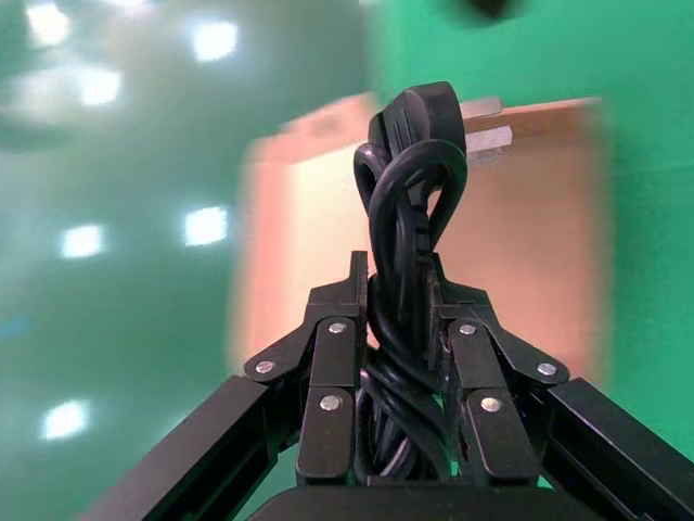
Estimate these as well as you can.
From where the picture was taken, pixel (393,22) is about 0.491 meters away.
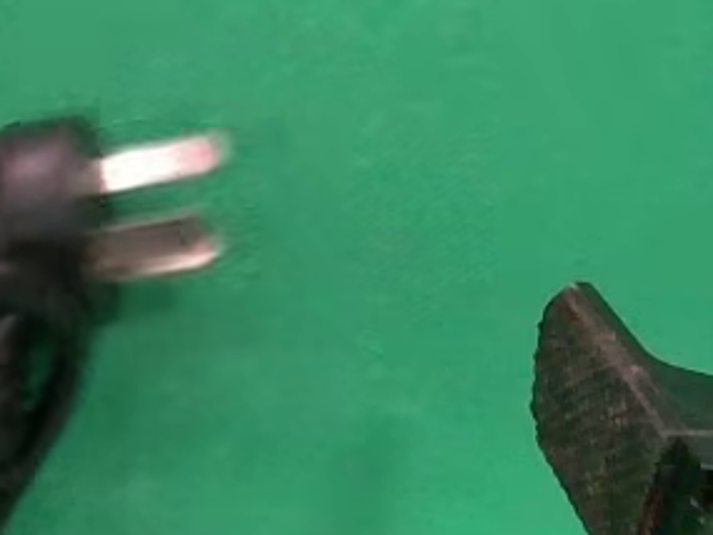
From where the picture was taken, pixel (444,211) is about 0.210 meters away.
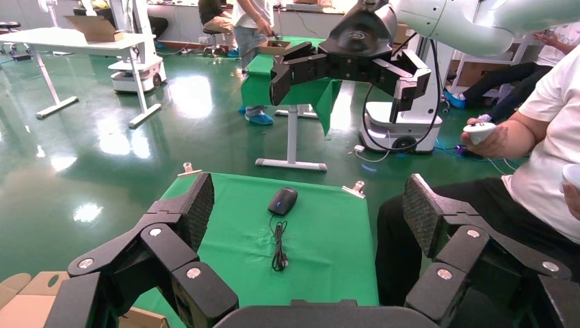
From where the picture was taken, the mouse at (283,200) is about 0.832 meters away.
